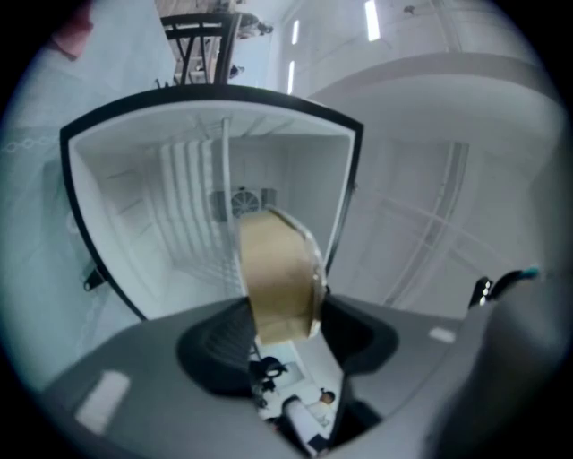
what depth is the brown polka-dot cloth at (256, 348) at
There isn't a brown polka-dot cloth in this view.
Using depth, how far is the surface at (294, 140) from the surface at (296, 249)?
~28.0 cm
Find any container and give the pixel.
(277, 274)
